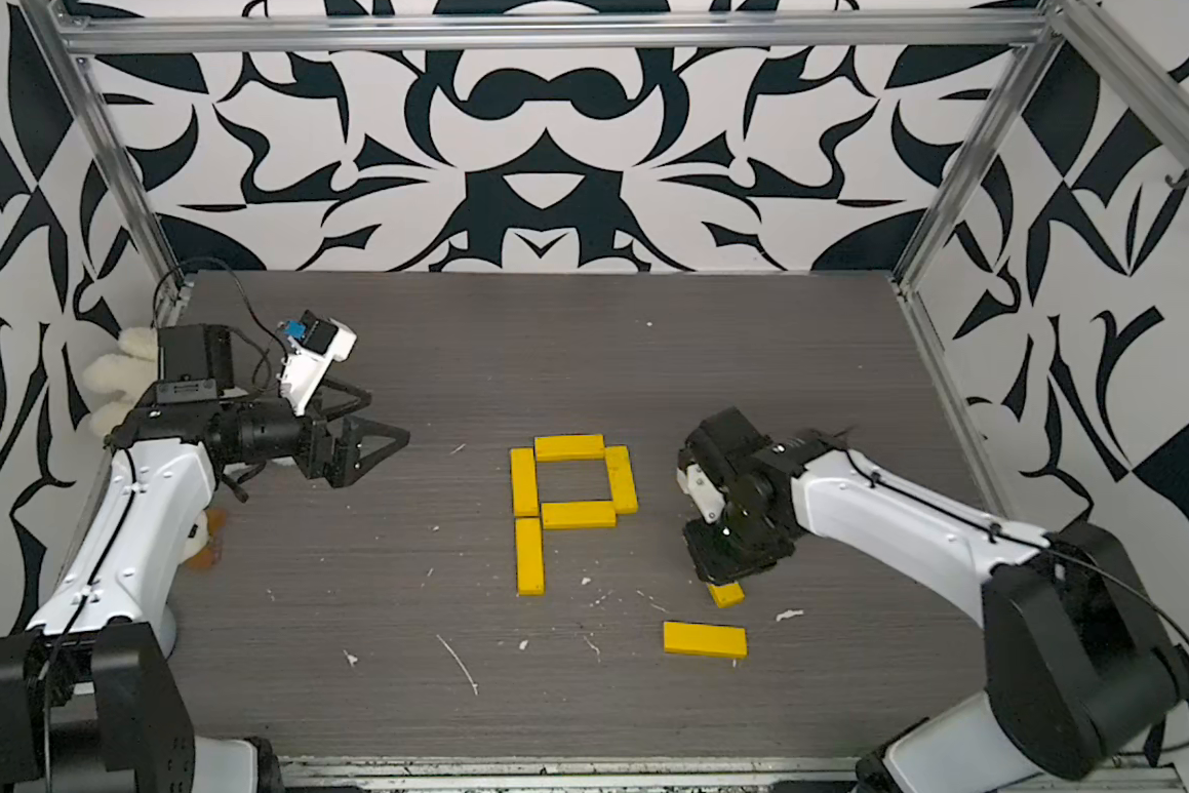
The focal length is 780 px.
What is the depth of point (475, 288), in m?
1.236
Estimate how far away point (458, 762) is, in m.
0.814
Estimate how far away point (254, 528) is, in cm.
96.4
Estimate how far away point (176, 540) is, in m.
0.540
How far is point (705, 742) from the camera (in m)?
0.815
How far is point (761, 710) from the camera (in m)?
0.831
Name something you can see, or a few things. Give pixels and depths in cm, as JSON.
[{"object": "aluminium left frame post", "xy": [162, 270], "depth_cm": 123.3}]
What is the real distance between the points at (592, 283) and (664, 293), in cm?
11.7
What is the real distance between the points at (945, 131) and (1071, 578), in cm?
76.8
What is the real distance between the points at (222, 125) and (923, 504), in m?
0.956
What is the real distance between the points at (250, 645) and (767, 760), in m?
0.570
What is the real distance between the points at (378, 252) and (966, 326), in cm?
89.1
